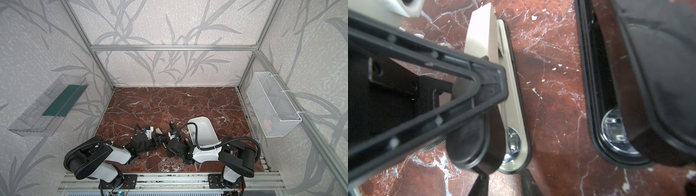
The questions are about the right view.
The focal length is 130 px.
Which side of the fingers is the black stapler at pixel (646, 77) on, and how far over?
5.8 centimeters to the right
